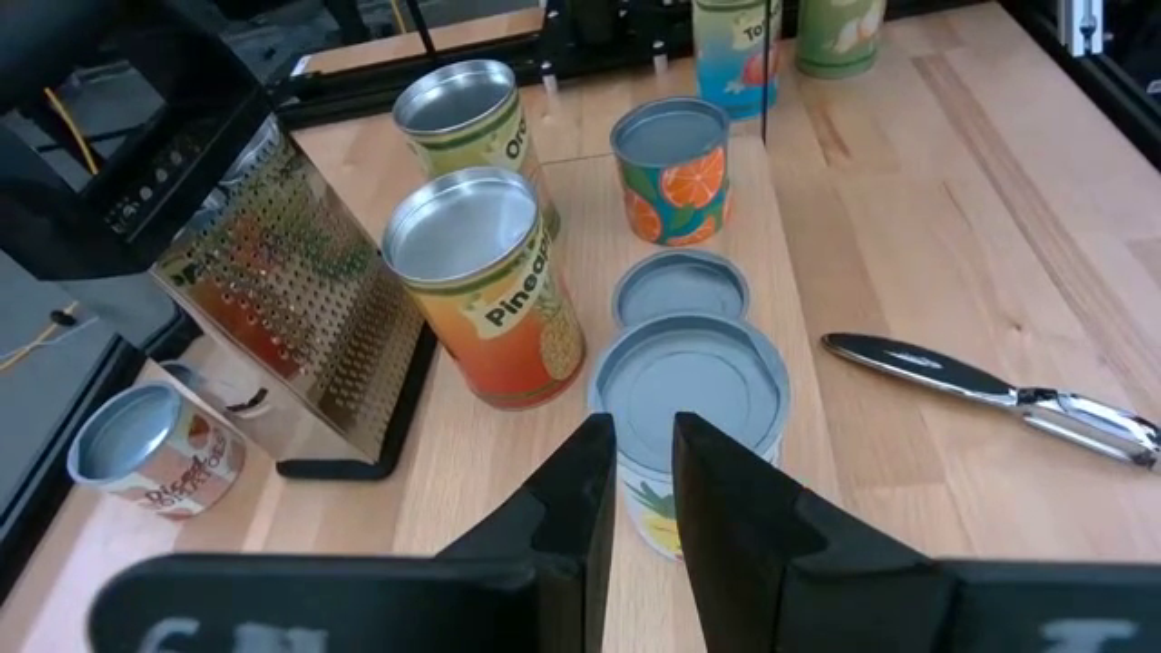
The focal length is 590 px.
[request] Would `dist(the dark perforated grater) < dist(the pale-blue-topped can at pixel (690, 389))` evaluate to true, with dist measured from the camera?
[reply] No.
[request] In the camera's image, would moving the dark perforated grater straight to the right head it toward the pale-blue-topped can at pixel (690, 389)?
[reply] Yes.
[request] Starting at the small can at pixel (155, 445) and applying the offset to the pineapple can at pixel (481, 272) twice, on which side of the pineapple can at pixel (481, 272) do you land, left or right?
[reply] Right.
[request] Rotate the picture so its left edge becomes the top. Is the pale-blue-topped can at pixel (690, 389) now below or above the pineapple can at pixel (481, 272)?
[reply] Below.
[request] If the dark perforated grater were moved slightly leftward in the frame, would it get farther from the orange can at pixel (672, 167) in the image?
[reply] Yes.
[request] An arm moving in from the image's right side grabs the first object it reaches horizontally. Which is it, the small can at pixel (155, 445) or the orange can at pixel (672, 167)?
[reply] The orange can.
